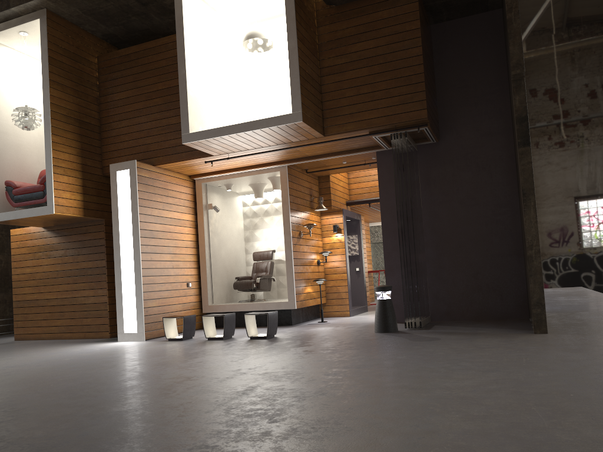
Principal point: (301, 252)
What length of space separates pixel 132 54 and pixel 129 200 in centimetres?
285

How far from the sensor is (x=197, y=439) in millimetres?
2936

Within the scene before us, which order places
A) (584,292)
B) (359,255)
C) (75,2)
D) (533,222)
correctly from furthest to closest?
(584,292), (359,255), (75,2), (533,222)

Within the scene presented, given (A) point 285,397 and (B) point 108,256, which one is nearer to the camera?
(A) point 285,397

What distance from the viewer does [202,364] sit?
572 centimetres

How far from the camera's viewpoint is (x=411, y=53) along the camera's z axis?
767 centimetres

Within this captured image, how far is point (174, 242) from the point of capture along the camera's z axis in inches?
384

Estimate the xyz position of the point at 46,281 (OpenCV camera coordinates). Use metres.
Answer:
(-5.01, 0.58, 10.26)

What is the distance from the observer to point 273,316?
26.2 ft

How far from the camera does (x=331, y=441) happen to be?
9.01ft

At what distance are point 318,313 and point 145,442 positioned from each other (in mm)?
8352

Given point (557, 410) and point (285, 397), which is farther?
point (285, 397)

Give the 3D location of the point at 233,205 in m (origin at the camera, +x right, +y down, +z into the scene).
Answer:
(-1.51, -1.05, 11.61)

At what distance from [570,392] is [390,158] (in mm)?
6308

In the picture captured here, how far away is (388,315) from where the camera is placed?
766 cm

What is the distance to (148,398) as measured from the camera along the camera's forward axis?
4.14 metres

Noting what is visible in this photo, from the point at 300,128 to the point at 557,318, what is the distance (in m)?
4.92

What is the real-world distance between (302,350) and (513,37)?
4.64 meters

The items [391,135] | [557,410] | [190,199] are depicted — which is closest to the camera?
[557,410]

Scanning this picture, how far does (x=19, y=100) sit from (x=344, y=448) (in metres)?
10.0

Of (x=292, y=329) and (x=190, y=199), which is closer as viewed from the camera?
(x=292, y=329)

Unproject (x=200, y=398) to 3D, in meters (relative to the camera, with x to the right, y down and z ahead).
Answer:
(-0.78, 1.12, 4.01)

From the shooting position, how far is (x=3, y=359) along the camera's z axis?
7.46m
